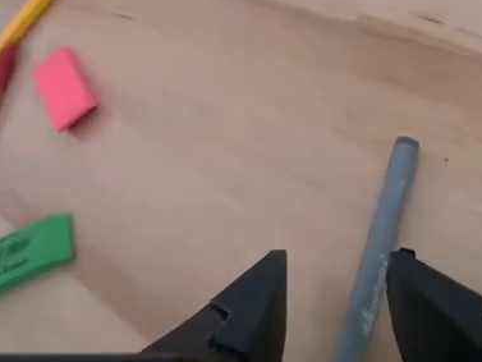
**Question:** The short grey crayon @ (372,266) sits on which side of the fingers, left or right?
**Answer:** right

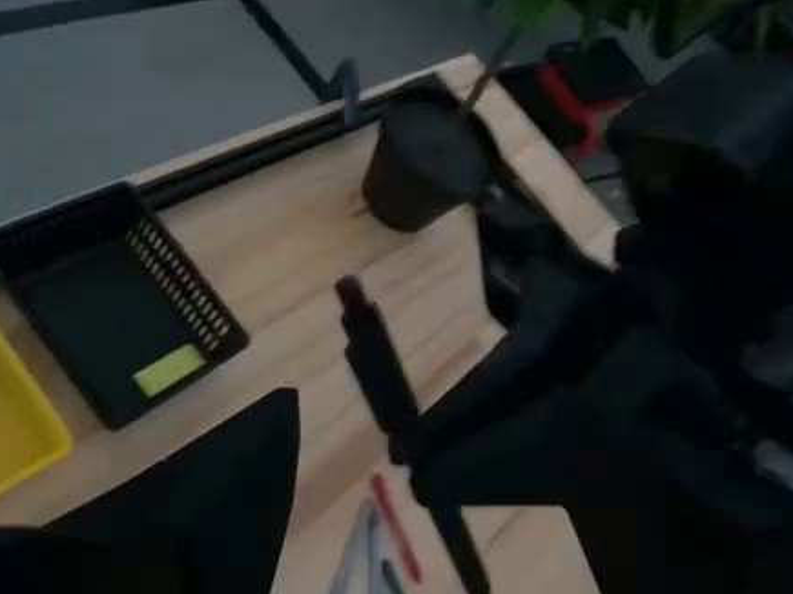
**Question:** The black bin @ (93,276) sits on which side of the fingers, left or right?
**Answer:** left

